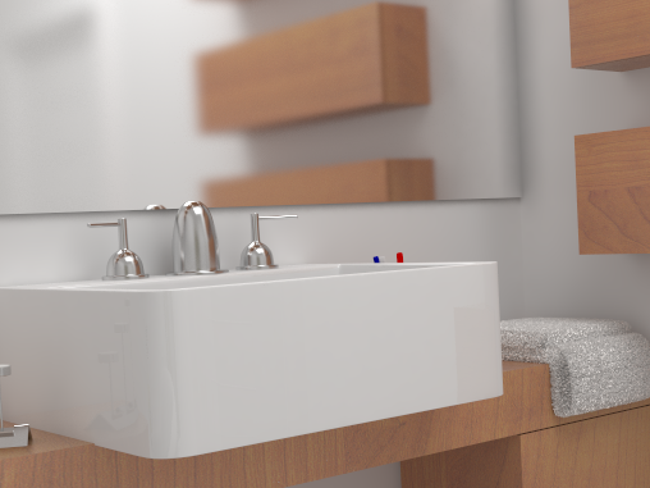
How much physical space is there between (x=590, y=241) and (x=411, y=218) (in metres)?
0.39

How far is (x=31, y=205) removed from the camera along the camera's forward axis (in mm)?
1920

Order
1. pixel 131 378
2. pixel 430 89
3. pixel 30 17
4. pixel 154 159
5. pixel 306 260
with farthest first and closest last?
pixel 430 89, pixel 306 260, pixel 154 159, pixel 30 17, pixel 131 378

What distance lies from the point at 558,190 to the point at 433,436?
81cm

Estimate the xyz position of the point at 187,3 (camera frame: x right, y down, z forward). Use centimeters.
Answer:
(-25, -44, 211)

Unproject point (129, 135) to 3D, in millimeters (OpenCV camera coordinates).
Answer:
(-345, -192, 2034)

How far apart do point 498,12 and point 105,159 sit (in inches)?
41.8

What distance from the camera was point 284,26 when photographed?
2246mm

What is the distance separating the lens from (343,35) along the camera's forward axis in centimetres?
233

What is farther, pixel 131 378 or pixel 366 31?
pixel 366 31

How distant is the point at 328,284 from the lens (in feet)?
5.30

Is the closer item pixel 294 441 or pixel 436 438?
pixel 294 441

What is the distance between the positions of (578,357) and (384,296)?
66cm

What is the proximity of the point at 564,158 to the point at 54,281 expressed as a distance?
3.91ft

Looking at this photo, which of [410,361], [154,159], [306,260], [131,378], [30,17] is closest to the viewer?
[131,378]

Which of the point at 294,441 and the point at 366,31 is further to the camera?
the point at 366,31

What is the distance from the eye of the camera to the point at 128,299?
4.90 feet

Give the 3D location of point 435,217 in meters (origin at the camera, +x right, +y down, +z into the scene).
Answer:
(0.24, -0.06, 2.49)

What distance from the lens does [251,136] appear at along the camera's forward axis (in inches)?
86.3

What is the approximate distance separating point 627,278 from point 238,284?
118 cm

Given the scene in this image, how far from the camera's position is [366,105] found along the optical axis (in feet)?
7.77

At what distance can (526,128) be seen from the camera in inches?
104

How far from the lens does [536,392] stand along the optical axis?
2.15 metres
